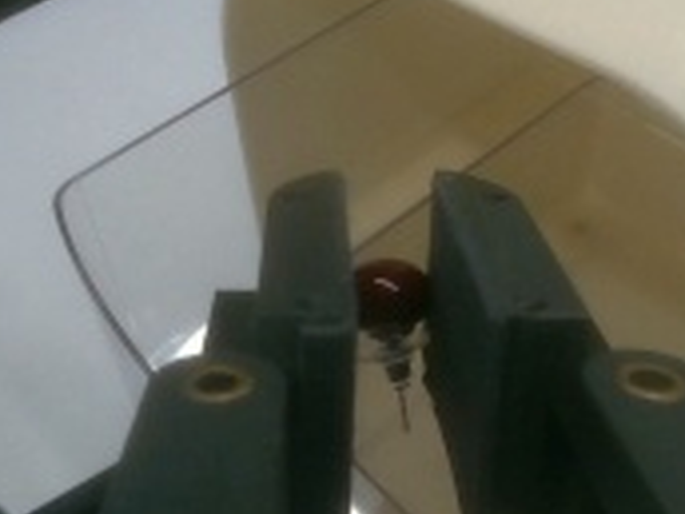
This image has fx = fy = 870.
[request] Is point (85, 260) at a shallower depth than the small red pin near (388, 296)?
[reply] No
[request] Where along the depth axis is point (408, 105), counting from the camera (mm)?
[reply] 228 mm
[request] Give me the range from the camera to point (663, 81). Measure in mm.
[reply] 102 mm
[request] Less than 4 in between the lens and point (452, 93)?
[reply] No
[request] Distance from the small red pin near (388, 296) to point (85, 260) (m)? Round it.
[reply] 0.08 m
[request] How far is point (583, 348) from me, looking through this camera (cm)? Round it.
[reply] 8 cm
